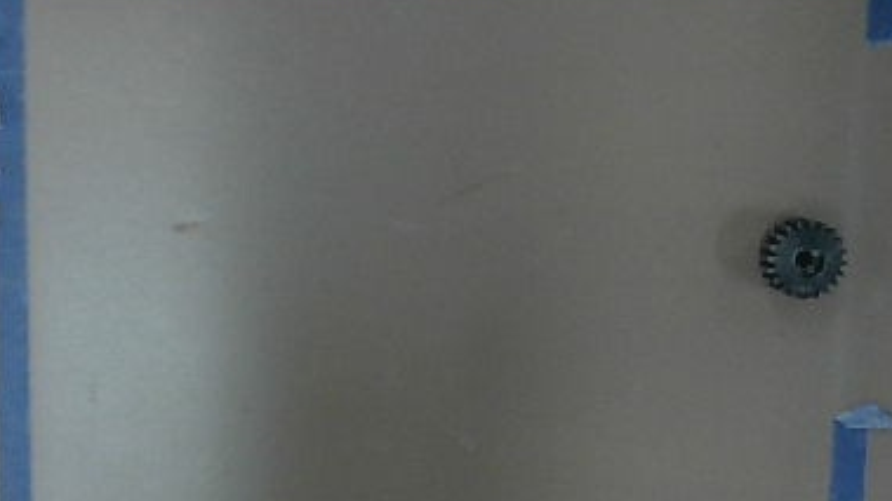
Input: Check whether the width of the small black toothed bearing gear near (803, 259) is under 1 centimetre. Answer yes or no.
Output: no
